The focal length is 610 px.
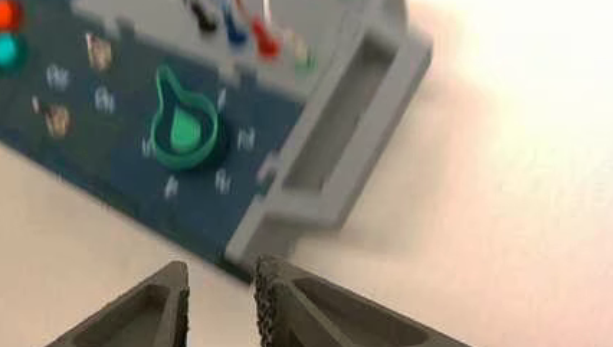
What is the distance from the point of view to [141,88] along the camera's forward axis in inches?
15.16

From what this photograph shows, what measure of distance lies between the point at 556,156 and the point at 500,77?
0.06m

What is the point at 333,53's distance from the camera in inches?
14.40

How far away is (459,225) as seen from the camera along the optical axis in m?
0.41

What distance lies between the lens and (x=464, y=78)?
17.27 inches

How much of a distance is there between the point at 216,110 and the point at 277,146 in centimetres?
4.6

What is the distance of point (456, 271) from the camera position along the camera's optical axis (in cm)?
40.0

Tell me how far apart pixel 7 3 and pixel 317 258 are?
292 millimetres

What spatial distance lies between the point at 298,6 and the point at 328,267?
0.555ft

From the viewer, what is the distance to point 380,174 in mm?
428

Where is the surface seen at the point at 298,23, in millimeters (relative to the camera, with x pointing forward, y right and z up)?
(379, -6, 92)

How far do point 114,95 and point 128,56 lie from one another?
2.9cm

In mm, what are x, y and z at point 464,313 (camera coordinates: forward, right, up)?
(392, 91, -84)

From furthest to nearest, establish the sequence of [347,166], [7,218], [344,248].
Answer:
[7,218]
[344,248]
[347,166]

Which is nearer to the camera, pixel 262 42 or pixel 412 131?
pixel 262 42

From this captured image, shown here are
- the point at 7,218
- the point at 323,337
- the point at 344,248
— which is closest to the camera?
the point at 323,337

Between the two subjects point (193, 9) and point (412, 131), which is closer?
point (193, 9)

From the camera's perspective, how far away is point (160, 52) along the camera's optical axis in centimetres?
39.1

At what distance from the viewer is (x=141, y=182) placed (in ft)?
1.19

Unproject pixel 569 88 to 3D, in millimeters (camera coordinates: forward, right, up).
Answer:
(424, 162, 54)

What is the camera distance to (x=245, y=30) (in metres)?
0.38

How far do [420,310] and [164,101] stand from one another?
20.2 centimetres

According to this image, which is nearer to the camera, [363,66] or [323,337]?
[323,337]
